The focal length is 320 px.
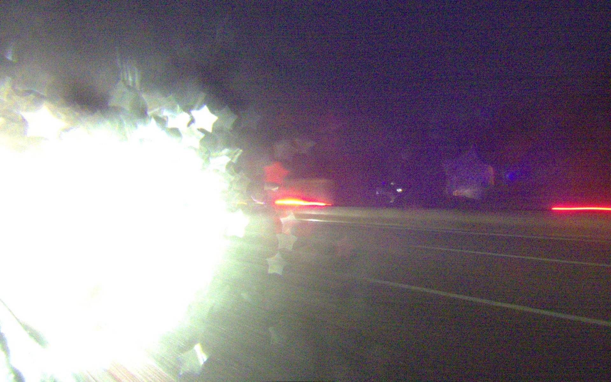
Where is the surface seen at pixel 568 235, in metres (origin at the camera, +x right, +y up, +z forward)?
(8.58, -1.40, 10.17)

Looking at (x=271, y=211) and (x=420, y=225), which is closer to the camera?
(x=420, y=225)

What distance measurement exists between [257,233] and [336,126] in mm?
10395

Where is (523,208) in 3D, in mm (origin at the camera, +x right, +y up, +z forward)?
(9438, -789, 13440)

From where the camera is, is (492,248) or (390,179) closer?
(492,248)

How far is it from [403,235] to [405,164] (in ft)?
105

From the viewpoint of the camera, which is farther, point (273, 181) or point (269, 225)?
point (273, 181)

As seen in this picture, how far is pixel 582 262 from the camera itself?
6.37m

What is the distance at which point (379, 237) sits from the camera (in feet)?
34.1

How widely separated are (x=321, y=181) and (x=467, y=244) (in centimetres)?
2967

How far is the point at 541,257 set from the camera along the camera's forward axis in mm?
6927

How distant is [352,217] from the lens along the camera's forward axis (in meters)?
15.6

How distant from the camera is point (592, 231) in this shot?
988 centimetres

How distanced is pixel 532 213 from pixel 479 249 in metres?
4.71

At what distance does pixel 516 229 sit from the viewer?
1110cm

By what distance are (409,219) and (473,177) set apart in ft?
92.4

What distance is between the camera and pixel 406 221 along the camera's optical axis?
1377 cm

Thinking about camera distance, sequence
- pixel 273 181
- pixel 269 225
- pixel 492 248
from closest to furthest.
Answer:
pixel 492 248 < pixel 269 225 < pixel 273 181

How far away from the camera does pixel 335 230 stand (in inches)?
499

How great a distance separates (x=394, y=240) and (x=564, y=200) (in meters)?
10.1

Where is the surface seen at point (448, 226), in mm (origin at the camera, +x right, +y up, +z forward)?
(5813, -1386, 12461)

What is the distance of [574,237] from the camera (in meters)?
9.64

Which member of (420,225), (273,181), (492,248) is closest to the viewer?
(492,248)
